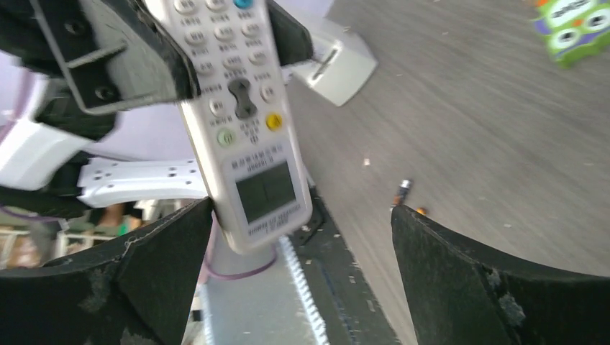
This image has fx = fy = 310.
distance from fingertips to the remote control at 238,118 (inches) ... 2.0
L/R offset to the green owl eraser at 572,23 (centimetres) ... right 22.6
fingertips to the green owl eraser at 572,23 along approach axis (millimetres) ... 180
